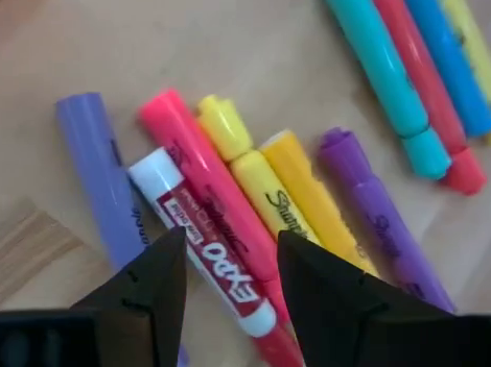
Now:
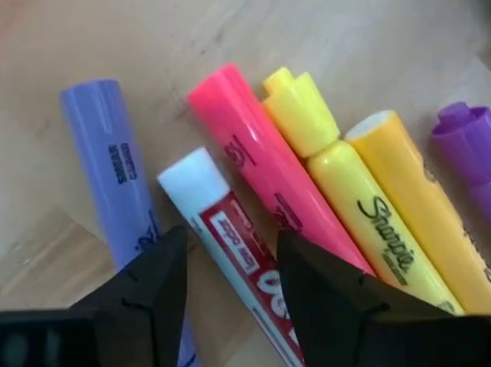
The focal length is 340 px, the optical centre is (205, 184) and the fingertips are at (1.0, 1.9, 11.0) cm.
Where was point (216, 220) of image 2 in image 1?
[169, 203]
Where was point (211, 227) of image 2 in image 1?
[166, 209]
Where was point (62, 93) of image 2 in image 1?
[57, 102]
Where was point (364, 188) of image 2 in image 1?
[270, 184]
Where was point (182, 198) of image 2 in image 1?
[145, 186]
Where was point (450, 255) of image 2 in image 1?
[333, 236]
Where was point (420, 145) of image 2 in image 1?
[309, 155]
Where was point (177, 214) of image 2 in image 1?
[141, 197]
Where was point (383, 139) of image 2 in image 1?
[285, 150]
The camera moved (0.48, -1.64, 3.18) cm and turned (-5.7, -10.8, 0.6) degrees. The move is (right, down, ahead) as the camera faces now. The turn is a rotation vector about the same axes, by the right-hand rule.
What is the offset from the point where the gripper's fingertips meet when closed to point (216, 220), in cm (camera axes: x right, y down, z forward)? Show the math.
Same point in image 1: (169, 203)
Lens distortion: small
Corrected for the turn = (169, 203) rotated by (5.7, 10.8, -0.6) degrees = (233, 169)
Parallax in y = 169 − 220 = -51 px
Pixels from centre = 169 − 184 = -15 px
Depth = (focal length × move down − pixels from centre × move ahead) ÷ parallax = (340 × (-1.64) − (-15) × 3.18) ÷ (-51) = (-557.6 − (-47.7)) ÷ (-51) = -509.9 ÷ (-51) = 10.0 cm
Right of the camera = (x − centre x) × depth ÷ focal length = (216 − 205) × 10.0 ÷ 340 = 0.3 cm
Down from the camera = (y − centre y) × depth ÷ focal length = (220 − 184) × 10.0 ÷ 340 = 1.1 cm
From the fingertips = (right, down, depth) − fingertips = (0.3, 1.1, 10.0) − (1.0, 1.9, 11.0) = (-0.7, -0.8, -1.0) cm
Between the fingers? maybe
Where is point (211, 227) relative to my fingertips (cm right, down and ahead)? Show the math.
Same point in image 1: (166, 209)
Lens distortion: small
Corrected for the turn = (166, 209) rotated by (5.7, 10.8, -0.6) degrees = (230, 175)
Parallax in y = 175 − 227 = -52 px
Pixels from centre = 175 − 184 = -9 px
Depth = (focal length × move down − pixels from centre × move ahead) ÷ parallax = (340 × (-1.64) − (-9) × 3.18) ÷ (-52) = (-557.6 − (-28.62)) ÷ (-52) = -528.98 ÷ (-52) = 10.2 cm
Right of the camera = (x − centre x) × depth ÷ focal length = (211 − 205) × 10.2 ÷ 340 = 0.2 cm
Down from the camera = (y − centre y) × depth ÷ focal length = (227 − 184) × 10.2 ÷ 340 = 1.3 cm
From the fingertips = (right, down, depth) − fingertips = (0.2, 1.3, 10.2) − (1.0, 1.9, 11.0) = (-0.8, -0.6, -0.8) cm
Between the fingers? yes
